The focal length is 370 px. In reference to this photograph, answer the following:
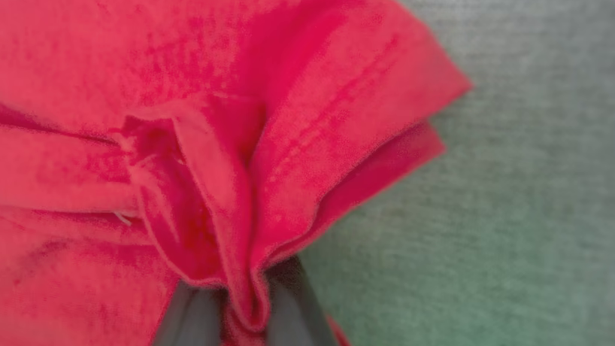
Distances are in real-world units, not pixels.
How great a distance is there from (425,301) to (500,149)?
3.6 centimetres

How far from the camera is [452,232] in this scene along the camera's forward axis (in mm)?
83

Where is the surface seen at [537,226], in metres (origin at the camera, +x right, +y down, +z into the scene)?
(0.044, 0.011, 0.079)

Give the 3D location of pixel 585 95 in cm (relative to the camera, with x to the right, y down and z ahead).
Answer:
(4.9, -1.4, 7.4)

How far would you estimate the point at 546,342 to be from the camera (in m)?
0.081

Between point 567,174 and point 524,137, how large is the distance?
1.0cm

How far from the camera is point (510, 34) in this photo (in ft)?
0.248

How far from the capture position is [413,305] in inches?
3.41

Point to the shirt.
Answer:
[60,106]

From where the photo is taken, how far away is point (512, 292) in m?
0.082

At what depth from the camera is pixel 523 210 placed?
7.9 centimetres

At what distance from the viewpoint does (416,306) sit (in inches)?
3.40

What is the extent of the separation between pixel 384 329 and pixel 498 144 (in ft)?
0.154

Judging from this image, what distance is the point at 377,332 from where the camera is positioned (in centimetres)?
8.9

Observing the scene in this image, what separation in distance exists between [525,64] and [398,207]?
0.116 feet
